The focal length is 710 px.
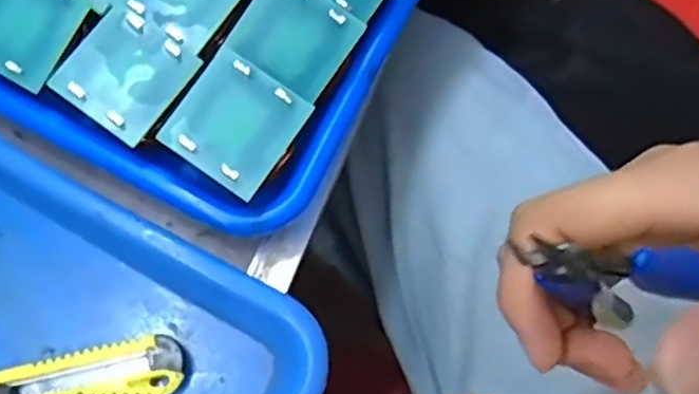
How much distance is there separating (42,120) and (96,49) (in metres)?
0.041

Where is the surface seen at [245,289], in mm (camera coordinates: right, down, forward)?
(-43, 38, 284)

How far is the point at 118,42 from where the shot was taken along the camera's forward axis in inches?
11.24

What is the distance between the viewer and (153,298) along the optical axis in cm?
30.2

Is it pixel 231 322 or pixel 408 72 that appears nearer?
pixel 231 322

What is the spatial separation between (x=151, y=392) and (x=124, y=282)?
51 millimetres

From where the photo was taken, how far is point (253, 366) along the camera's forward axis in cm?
29.6

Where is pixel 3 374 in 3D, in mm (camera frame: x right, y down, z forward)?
(-143, 74, 279)

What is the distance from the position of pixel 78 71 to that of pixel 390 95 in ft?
0.674

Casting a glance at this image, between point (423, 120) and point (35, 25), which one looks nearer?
point (35, 25)

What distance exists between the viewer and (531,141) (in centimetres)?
42.6

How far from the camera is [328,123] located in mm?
303

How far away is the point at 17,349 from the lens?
0.956 feet

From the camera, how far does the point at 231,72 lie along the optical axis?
27.7 cm

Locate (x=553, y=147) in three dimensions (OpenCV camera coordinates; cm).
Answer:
(12.0, -3.0, 43.4)

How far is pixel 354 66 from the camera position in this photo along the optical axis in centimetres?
31.1

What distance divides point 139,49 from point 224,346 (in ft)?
0.429

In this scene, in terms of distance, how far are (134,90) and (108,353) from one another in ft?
0.358

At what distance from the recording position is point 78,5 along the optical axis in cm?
28.9

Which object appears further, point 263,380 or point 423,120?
point 423,120

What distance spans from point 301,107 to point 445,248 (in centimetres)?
18.3
